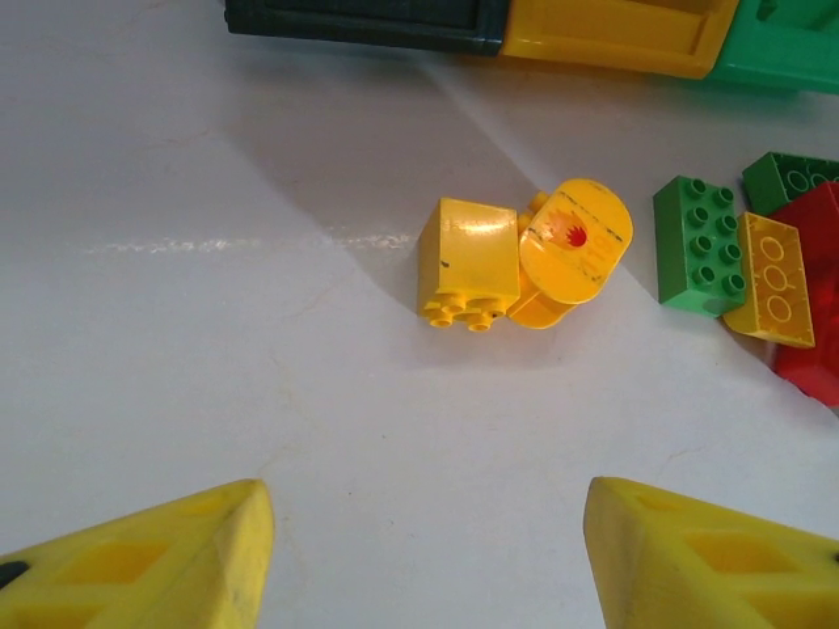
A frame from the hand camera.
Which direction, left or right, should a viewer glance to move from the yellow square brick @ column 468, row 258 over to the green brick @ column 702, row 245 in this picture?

Right.

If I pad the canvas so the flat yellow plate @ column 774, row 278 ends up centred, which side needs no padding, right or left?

Left.

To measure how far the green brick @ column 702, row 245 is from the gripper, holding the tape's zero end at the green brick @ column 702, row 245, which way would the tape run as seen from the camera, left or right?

Left.

